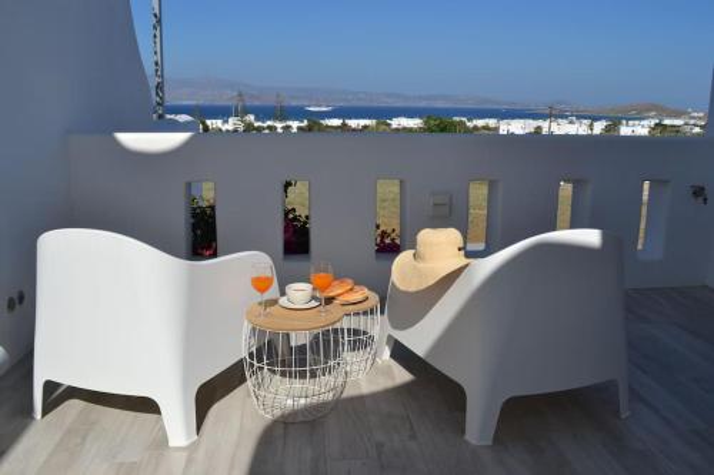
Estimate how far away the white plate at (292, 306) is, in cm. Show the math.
Edges: (277, 301), (320, 305)
Actual size ~ 17.3 cm
Size in pixels = sqrt((320 - 277)**2 + (305 - 301)**2) = 43 px
Focal length ~ 580 px
Distance from the camera = focal length * actual size / size in pixels = 580 * 17.3 / 43 = 233.3 cm
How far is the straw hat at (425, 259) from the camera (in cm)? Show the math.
Edges: (390, 278), (463, 236)
Actual size ~ 36.3 cm
Size in pixels = sqrt((463 - 390)**2 + (278 - 236)**2) = 84 px
Distance from the camera = focal length * actual size / size in pixels = 580 * 36.3 / 84 = 250.6 cm
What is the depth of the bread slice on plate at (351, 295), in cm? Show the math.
Edges: (339, 304), (366, 287)
Actual size ~ 14.2 cm
Size in pixels = sqrt((366 - 339)**2 + (304 - 287)**2) = 32 px
Distance from the camera = focal length * actual size / size in pixels = 580 * 14.2 / 32 = 257.4 cm
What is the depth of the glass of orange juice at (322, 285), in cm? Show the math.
Edges: (322, 262), (322, 308)
Actual size ~ 18.6 cm
Size in pixels = 308 - 262 = 46 px
Distance from the camera = focal length * actual size / size in pixels = 580 * 18.6 / 46 = 234.5 cm
